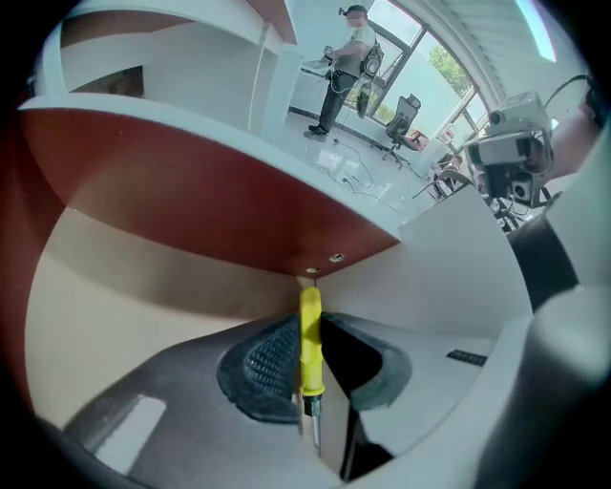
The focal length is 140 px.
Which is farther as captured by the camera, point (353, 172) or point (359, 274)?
point (353, 172)

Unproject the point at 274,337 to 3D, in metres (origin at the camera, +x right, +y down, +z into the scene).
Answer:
(-0.020, 0.055, 0.072)

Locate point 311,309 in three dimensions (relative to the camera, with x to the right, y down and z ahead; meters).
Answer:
(0.001, 0.056, 0.110)

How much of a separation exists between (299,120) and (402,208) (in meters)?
1.89

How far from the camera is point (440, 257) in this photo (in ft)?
0.20

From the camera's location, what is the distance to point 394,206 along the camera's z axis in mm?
1399

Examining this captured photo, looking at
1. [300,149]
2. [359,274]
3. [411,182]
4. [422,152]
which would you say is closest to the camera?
[359,274]

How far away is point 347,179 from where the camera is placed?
1.28m

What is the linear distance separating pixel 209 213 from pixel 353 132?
3.24m

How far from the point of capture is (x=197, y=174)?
1.68 inches

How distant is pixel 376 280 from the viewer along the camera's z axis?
3.53 inches

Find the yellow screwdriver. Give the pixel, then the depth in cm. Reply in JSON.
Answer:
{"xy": [310, 339], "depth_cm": 10.2}

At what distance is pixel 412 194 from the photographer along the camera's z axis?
184.1 centimetres

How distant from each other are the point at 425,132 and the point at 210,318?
4.01 metres

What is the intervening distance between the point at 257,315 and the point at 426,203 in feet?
8.80

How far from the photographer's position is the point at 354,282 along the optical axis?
104mm

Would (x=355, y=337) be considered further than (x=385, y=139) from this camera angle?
No

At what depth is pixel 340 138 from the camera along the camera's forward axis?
75.29 inches
